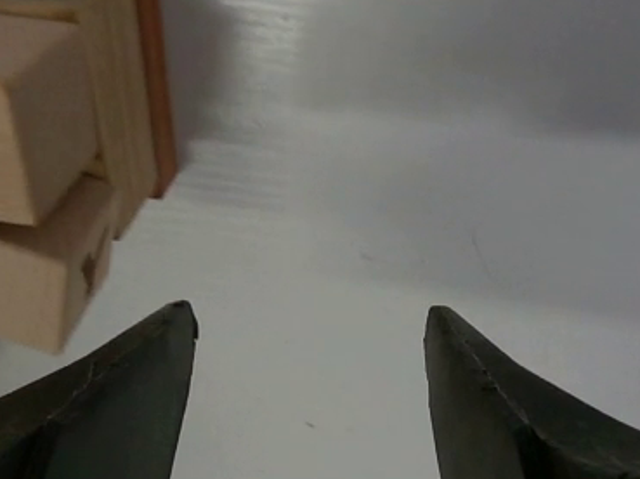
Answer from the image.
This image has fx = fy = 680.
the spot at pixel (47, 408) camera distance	8.9 centimetres
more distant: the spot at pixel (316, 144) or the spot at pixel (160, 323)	The spot at pixel (316, 144)
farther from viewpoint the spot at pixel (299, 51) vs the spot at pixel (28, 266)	The spot at pixel (299, 51)
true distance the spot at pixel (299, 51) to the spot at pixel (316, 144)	2.8 centimetres
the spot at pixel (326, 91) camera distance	18.7 centimetres
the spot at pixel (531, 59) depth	17.3 centimetres
